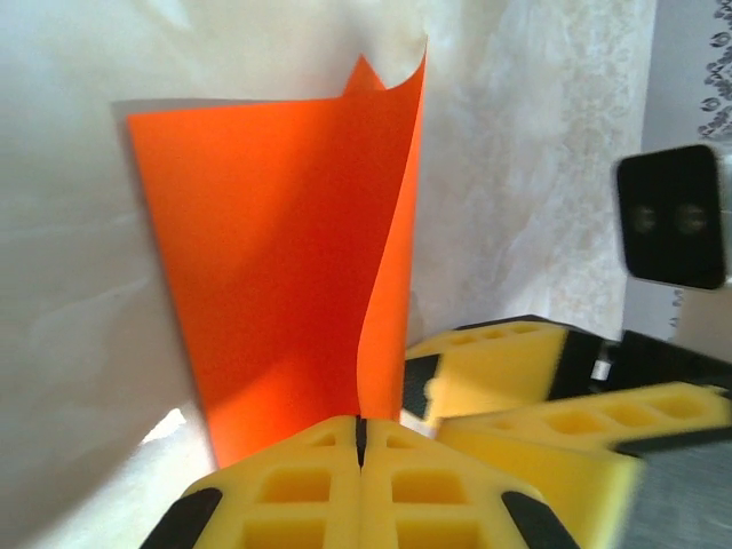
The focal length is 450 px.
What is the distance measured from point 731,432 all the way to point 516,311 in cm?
15.7

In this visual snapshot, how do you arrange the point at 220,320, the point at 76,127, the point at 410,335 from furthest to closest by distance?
the point at 410,335 > the point at 220,320 > the point at 76,127

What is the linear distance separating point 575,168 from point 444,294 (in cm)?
16.7

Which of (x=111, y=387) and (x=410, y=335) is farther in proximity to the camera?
(x=410, y=335)

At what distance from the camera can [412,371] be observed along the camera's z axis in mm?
146

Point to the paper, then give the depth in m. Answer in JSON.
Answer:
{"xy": [275, 263], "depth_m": 0.108}

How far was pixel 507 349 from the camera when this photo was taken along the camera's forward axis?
0.150m

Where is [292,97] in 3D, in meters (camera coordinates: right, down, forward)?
(-0.016, -0.044, 0.108)

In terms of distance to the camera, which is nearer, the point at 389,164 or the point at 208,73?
the point at 208,73

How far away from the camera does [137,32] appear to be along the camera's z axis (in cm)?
8.0

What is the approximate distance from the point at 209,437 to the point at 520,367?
10.2 centimetres

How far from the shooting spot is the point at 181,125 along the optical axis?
8.8cm

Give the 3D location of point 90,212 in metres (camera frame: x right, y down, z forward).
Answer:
(-0.047, -0.012, 0.079)

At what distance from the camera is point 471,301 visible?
0.650ft

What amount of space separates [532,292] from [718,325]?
0.405 ft

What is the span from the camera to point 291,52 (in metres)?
0.106

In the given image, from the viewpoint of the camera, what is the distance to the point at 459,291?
0.187 meters

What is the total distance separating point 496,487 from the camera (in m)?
0.065
